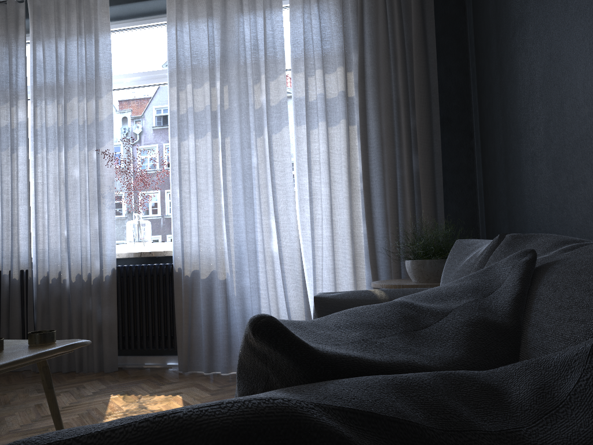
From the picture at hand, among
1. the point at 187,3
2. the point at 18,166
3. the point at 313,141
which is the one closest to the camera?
the point at 313,141

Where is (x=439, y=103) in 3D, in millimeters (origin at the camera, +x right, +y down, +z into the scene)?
(948, -845, 3410)

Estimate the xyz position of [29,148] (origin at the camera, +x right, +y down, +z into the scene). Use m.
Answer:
(-2.21, -0.68, 4.25)

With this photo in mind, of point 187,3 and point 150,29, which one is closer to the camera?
point 187,3

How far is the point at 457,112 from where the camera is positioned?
3.38 meters

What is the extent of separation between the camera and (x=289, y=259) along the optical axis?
331 centimetres

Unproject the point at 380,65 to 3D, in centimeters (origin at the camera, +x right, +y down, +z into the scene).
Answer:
(54, -106, 331)

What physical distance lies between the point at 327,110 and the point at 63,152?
1.94 meters

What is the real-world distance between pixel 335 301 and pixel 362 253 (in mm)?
1143

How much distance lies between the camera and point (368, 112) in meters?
3.29

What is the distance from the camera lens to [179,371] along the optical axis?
3516 mm

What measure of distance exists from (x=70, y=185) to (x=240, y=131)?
130 centimetres

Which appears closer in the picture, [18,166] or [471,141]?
[471,141]

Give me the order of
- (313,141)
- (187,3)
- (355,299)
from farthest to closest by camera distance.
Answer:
(187,3) > (313,141) > (355,299)

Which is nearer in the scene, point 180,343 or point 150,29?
point 180,343

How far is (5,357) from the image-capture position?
1.24m

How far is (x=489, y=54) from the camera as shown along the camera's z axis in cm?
273

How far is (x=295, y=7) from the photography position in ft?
11.3

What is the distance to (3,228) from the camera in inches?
151

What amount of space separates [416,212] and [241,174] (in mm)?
1182

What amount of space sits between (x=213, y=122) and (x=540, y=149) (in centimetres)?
221

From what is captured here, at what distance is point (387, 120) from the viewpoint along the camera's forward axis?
3.26 metres

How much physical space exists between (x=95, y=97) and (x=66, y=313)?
1.55m
